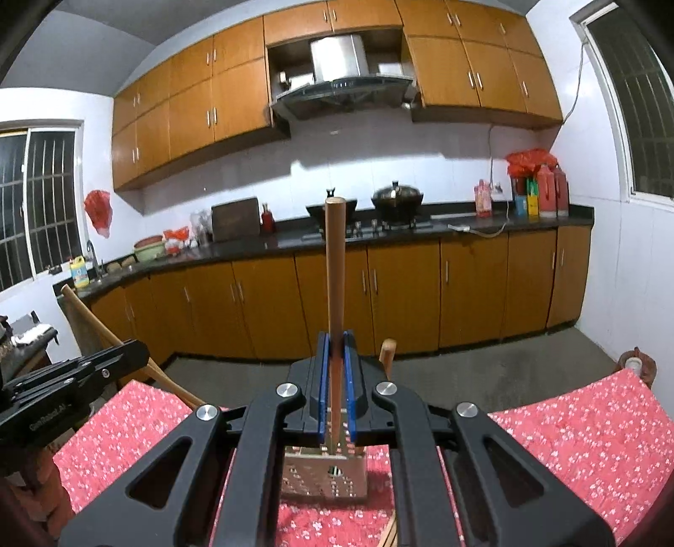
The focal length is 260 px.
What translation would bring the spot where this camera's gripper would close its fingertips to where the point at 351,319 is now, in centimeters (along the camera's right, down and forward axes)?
(8.5, 21.9, 128.2)

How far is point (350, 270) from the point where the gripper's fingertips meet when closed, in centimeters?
120.0

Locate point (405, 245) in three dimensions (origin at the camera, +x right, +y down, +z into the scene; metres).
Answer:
(0.345, -0.140, 1.255)

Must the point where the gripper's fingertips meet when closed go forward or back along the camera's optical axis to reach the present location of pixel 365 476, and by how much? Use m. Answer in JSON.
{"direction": "forward", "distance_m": 0.078}

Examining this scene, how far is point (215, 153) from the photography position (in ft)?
5.403

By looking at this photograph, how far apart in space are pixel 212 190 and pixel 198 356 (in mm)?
1319

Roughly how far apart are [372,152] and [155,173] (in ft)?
5.682

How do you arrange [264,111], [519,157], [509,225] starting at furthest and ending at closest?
[519,157]
[264,111]
[509,225]

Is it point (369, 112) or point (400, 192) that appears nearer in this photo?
point (400, 192)

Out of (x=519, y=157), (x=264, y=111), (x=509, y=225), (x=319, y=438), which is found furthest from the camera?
(x=519, y=157)

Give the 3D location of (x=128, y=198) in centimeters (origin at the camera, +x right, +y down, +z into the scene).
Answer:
(-196.0, -70.8, 179.3)

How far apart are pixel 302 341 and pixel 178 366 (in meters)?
1.030

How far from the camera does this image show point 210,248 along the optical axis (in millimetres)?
1683

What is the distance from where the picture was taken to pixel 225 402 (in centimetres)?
123.7

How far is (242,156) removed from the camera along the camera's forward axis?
176.8 cm

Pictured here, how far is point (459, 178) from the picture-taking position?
1.620 m

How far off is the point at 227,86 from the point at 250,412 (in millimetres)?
1876

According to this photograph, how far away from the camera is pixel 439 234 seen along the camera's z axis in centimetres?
121.5

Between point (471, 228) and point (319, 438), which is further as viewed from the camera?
point (471, 228)

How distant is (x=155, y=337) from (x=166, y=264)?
0.549 meters

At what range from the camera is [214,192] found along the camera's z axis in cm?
186.7

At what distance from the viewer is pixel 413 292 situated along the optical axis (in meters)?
1.321

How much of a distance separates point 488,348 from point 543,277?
55.9 cm

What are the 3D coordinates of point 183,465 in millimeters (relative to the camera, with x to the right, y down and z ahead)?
(-38, 48, 43)

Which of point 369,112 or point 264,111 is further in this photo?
point 369,112

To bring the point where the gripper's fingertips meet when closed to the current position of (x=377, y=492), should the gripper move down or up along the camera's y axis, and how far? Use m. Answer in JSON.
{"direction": "down", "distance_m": 0.249}

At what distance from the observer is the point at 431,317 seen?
1356 mm
